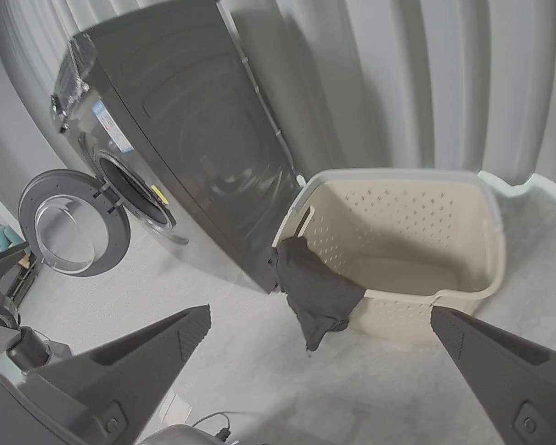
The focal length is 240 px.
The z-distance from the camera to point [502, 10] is 10.6 inches.
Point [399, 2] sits 15.1 inches from the camera.
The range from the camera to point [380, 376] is 19.8 inches.
